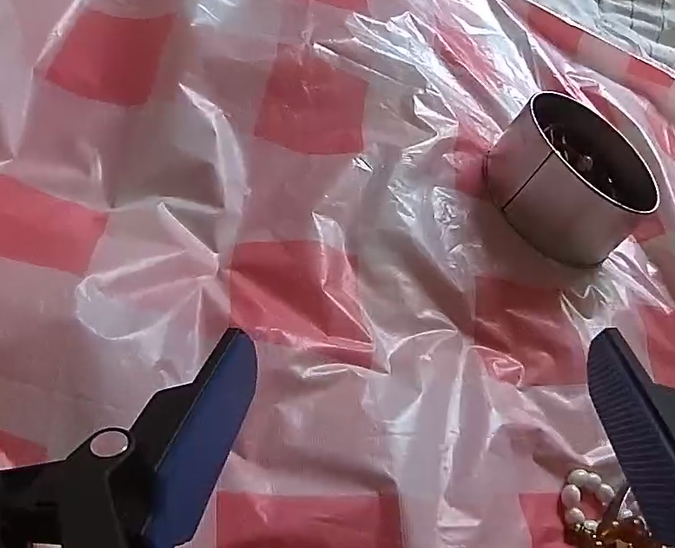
Give me the range from the camera to pixel (41, 346).
=> 14.5 centimeters
Give me the range from the camera to pixel (175, 22).
=> 24.2 centimeters
Give me the range from the camera to pixel (70, 191).
=> 20.3 centimeters
Give me the range from the camera to pixel (667, 32).
=> 62.4 centimeters
Give me the range from the camera to pixel (207, 393).
=> 9.6 centimeters
Give me the range from the camera to pixel (647, 212).
=> 26.0 centimeters
Depth estimate for pixel (431, 349), please.
=> 22.6 centimeters
In the actual world, pixel (175, 22) is how far from pixel (41, 346)?
=> 17.7 centimeters
